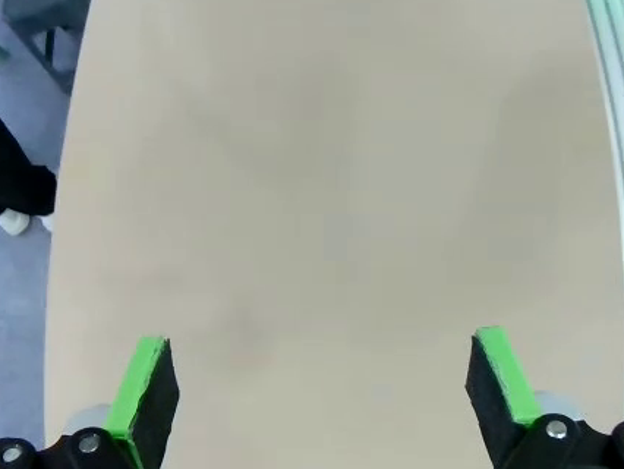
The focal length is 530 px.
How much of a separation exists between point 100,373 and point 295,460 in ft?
0.721

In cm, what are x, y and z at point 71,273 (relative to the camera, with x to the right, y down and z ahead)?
(-26.3, 4.5, 54.0)

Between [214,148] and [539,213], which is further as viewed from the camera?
[214,148]

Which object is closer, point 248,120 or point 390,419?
point 390,419

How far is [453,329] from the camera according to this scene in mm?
474

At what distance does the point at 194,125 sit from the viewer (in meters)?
0.546

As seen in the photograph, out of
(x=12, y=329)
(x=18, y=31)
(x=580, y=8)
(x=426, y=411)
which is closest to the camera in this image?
(x=426, y=411)

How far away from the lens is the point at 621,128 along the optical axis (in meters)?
0.613

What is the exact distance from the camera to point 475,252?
1.581ft

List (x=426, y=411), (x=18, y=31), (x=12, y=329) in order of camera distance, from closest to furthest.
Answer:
(x=426, y=411)
(x=18, y=31)
(x=12, y=329)

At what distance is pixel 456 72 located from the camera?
514 mm

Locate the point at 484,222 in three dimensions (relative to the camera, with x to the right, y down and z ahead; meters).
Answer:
(0.163, -0.011, 0.485)

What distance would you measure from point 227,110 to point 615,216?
41.2 centimetres

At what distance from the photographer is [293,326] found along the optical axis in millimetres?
496

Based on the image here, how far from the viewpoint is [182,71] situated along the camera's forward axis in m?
0.561

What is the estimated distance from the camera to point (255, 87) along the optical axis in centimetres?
54.3

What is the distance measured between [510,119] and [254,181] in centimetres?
26.5

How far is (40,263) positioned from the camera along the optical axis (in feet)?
5.043

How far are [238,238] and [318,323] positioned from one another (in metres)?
0.114

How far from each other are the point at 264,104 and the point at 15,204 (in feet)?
3.537

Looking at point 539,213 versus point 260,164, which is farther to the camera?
point 260,164

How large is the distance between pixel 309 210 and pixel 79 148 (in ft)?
0.918

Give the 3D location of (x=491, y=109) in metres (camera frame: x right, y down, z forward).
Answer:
(0.180, -0.124, 0.502)
